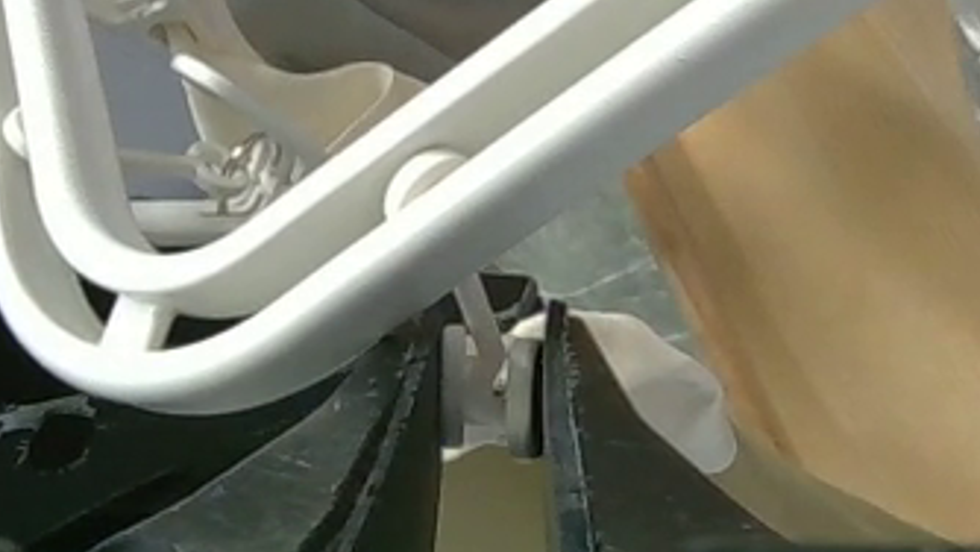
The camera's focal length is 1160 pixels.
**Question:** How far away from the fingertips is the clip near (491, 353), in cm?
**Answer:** Roughly 0.9 centimeters

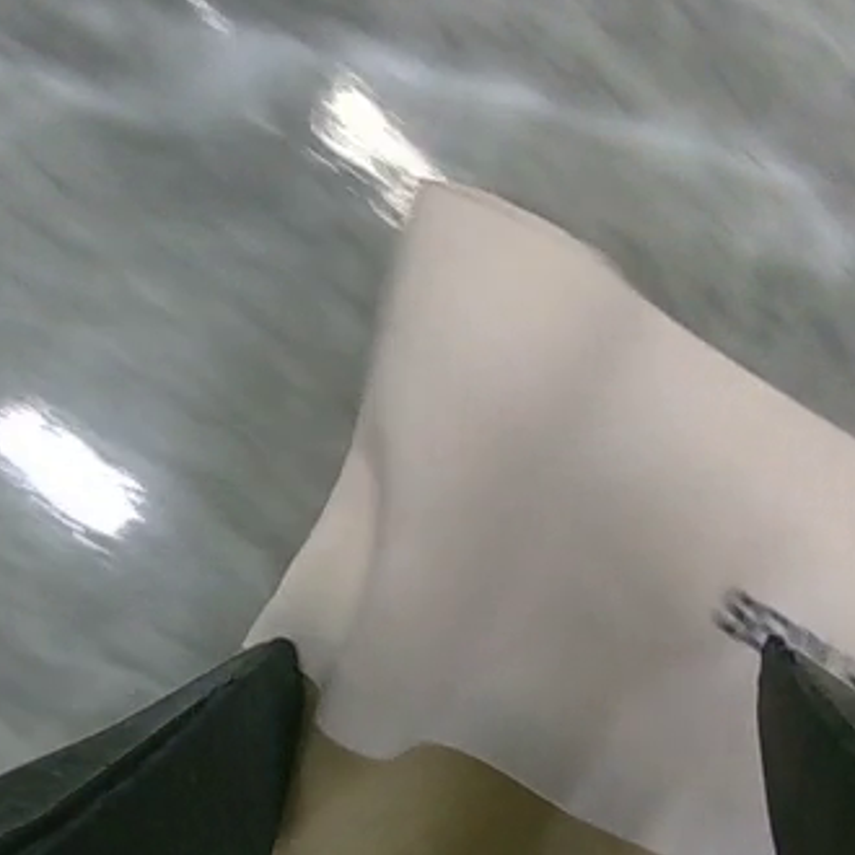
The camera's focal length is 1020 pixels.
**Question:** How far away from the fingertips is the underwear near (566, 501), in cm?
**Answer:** Roughly 2.6 centimeters

